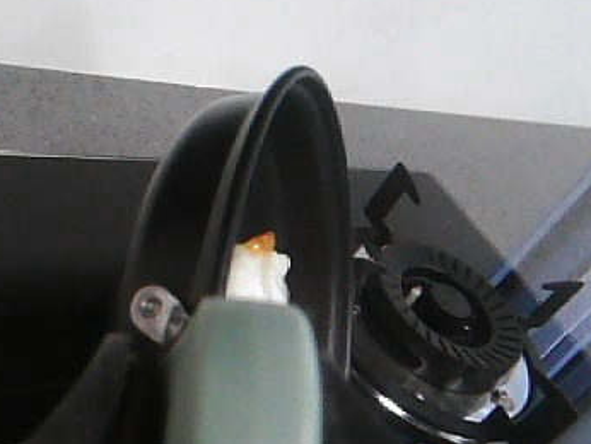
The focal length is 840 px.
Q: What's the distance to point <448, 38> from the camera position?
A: Around 0.796 m.
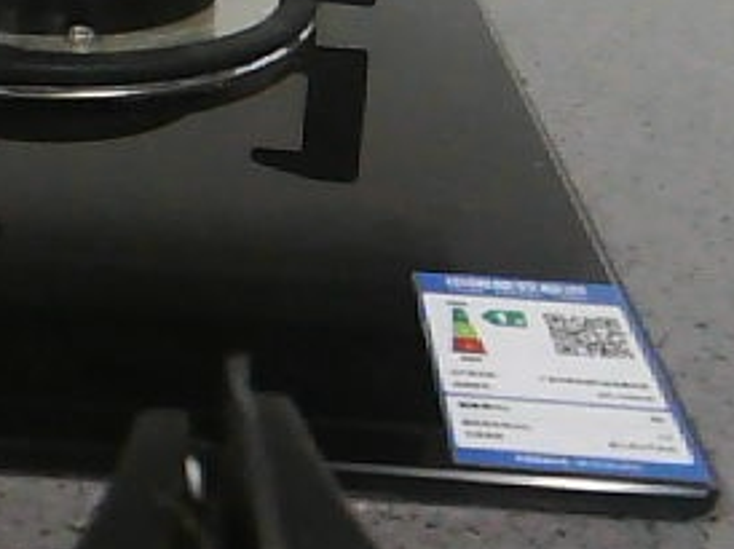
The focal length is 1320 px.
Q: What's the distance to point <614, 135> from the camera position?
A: Around 0.397 m.
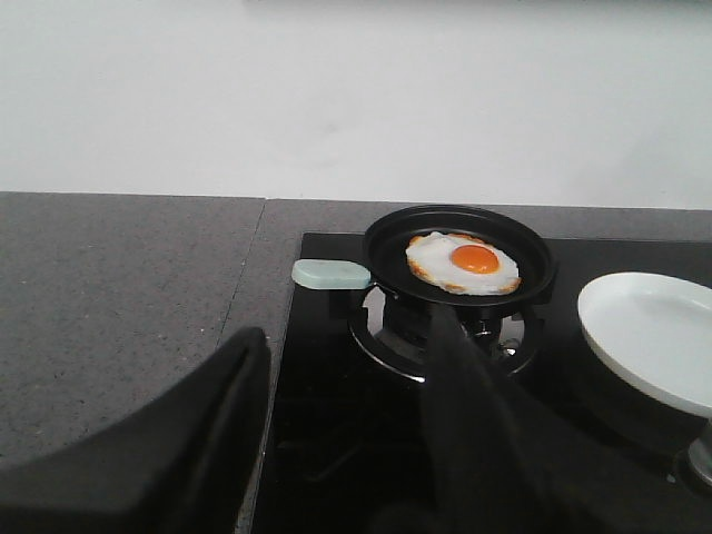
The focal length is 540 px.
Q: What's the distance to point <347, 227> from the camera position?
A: Around 0.694 m.
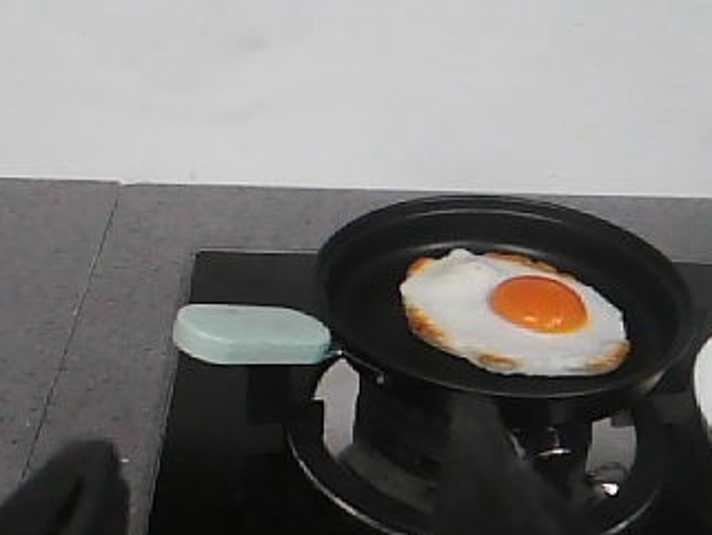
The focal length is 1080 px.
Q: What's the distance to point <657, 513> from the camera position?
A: Around 0.490 m.
